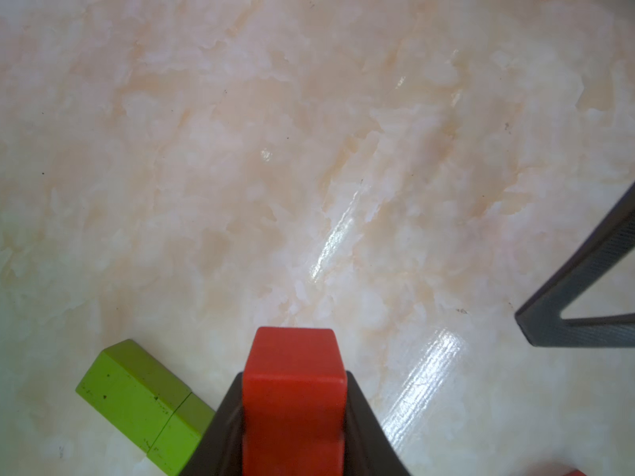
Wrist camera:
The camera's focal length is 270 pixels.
Input: Please report how much more distance separates the camera from the spot at pixel (559,364) than from the red building block at (293,411).
Output: Roughly 13.6 cm
Input: How much extra depth does the spot at pixel (357,296) have over the spot at pixel (328,357)?
Output: Roughly 11.9 cm
Input: Identify the one closer to the camera: the spot at pixel (511,131) or the spot at pixel (140,278).
Output: The spot at pixel (140,278)
Input: Give me the depth of the spot at pixel (508,172).
Output: Roughly 22.3 cm
Input: Find the distance between the spot at pixel (16,210) and the camera.
Output: Roughly 19.1 cm
